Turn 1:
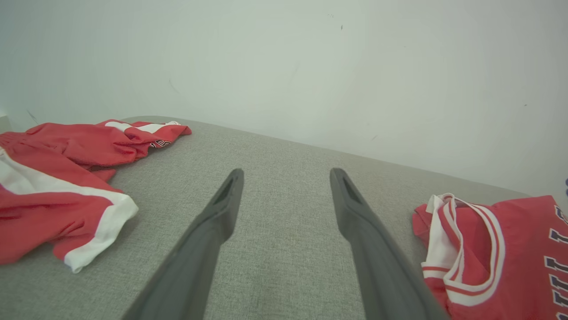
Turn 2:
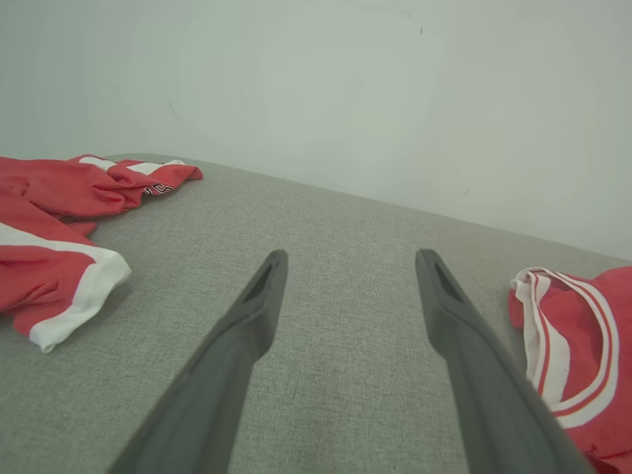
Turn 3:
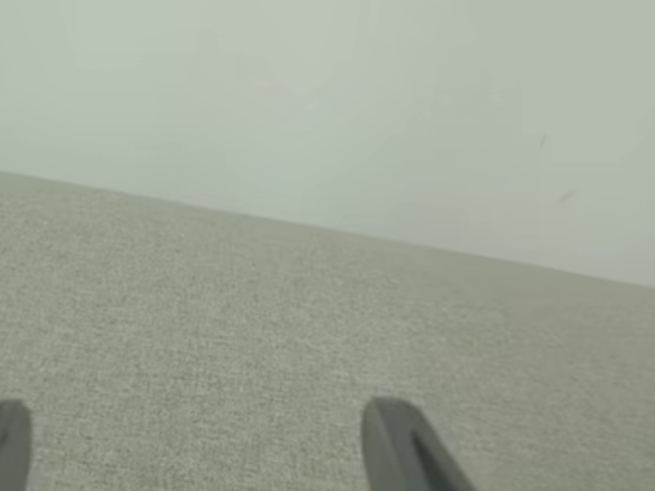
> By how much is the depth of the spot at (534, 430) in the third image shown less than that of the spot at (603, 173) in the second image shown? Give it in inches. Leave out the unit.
10
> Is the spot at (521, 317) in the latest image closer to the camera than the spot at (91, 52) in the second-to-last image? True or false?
true
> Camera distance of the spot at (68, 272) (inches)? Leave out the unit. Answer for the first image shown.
6
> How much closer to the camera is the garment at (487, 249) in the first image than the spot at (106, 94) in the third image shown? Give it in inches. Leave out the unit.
16
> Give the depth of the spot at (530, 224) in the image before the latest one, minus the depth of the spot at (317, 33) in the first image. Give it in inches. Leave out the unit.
5
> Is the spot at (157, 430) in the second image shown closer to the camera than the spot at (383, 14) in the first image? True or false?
true
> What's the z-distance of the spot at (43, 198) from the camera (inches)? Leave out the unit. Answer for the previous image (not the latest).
10
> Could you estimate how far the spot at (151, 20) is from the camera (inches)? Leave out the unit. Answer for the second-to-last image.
22
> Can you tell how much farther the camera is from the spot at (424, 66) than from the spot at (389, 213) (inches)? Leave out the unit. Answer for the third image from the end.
9
